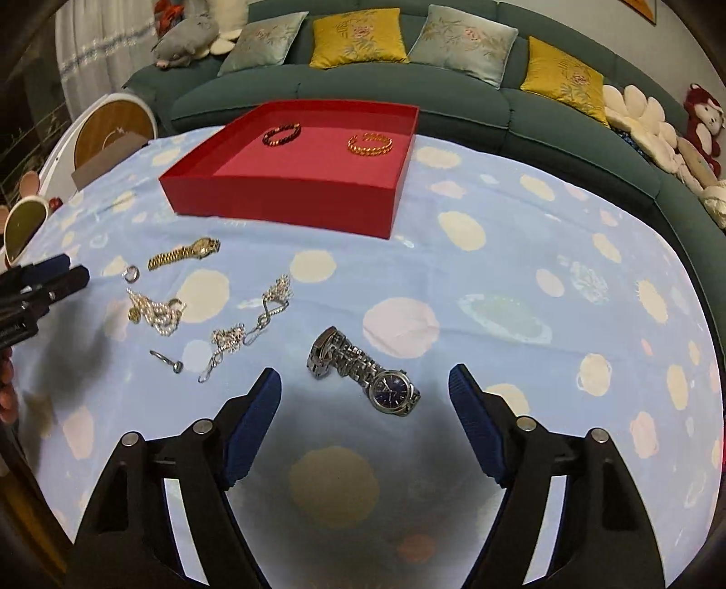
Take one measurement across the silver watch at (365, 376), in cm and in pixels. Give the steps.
Actual size ≈ 6.6 cm
Opposite edges: (313, 344), (413, 407)
Size in the image = √((413 − 313)² + (407 − 344)²) = 118 px
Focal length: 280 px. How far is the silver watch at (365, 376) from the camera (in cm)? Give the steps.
Distance from the camera = focal length × actual size ÷ size in the image = 280 × 6.6 ÷ 118 = 15.7 cm
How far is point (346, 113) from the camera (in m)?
0.343
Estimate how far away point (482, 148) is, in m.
0.765
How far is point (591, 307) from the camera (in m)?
0.180
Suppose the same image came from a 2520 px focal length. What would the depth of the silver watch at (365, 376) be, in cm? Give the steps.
Distance from the camera = focal length × actual size ÷ size in the image = 2520 × 6.6 ÷ 118 = 140.9 cm
